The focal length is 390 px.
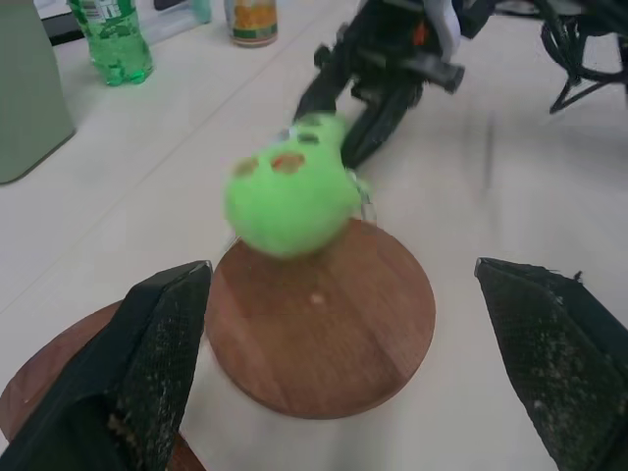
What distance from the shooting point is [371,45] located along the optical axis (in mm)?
238

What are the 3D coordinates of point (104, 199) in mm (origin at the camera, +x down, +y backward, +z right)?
(-30, -313, -169)

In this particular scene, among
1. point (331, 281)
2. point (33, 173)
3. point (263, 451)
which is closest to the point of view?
point (263, 451)

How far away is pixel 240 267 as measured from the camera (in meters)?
0.251

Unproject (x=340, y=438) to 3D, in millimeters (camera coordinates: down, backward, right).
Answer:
(104, -199, 14)

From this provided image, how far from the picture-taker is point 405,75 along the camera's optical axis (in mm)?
232

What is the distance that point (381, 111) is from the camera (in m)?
0.237

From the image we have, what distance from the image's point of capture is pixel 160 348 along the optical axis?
0.069 meters

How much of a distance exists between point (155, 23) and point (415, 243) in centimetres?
51.9

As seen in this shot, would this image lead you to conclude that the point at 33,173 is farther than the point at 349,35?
Yes

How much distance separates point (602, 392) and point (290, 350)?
171 mm

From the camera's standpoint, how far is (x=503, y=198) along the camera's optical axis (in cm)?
31.1

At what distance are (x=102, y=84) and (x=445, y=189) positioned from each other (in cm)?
39.7

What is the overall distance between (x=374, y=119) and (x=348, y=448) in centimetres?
18.6

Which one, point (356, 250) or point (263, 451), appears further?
point (356, 250)

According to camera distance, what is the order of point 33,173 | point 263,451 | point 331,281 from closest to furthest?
point 263,451 < point 331,281 < point 33,173

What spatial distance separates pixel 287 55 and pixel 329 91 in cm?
26.9

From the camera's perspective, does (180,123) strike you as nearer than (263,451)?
No

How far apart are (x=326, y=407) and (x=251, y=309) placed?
0.232 ft

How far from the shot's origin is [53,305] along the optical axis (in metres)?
0.247

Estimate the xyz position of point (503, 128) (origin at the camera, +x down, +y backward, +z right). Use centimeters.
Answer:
(-10.6, -37.5, 18.5)

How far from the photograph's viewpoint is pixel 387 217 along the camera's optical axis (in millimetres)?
296

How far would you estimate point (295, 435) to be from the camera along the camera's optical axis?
0.200 metres
